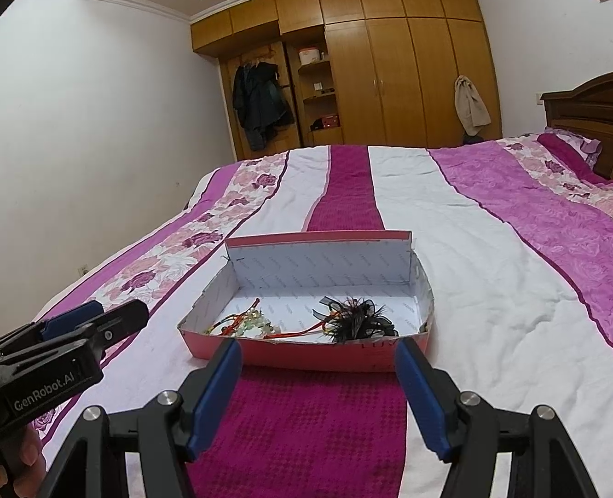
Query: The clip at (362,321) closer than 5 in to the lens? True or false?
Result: false
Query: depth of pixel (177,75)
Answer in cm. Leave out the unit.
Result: 219.5
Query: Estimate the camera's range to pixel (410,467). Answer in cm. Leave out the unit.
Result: 14.9
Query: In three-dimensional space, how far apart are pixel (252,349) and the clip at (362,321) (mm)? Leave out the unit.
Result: 112
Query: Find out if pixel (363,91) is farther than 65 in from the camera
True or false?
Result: true
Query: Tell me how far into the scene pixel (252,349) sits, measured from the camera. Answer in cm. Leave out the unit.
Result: 26.6
